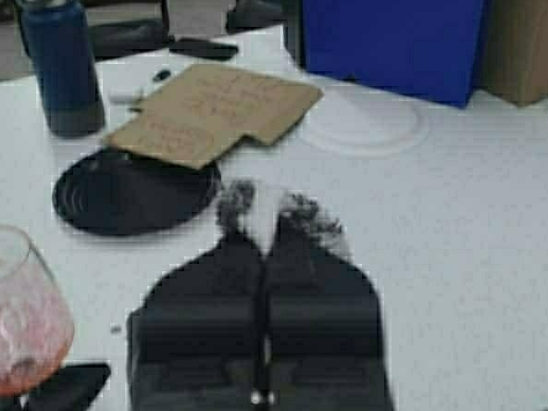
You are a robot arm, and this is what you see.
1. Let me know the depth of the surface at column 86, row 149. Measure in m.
0.880 meters
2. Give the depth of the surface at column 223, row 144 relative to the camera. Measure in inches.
32.9 inches
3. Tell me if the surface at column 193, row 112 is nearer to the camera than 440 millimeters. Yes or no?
no
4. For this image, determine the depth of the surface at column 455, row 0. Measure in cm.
84.5 centimeters
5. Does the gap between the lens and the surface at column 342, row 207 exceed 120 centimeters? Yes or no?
no
